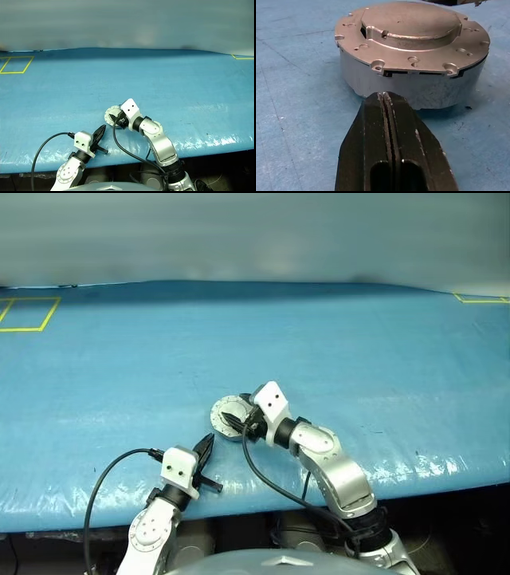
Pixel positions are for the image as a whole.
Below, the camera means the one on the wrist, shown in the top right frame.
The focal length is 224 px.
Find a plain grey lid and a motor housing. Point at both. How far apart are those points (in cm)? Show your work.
Plain grey lid: pixel (412, 26), depth: about 13.7 cm
Motor housing: pixel (407, 84), depth: about 11.7 cm
Gap across the image: about 3.5 cm
Depth gap = 13.7 - 11.7 = 2.0 cm
Straight-line distance = sqrt(gap across the image^2 + depth gap^2) = sqrt(3.5^2 + 2.0^2) = 4.0 cm
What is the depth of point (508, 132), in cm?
13.4
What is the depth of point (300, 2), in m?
0.293
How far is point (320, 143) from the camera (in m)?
0.124
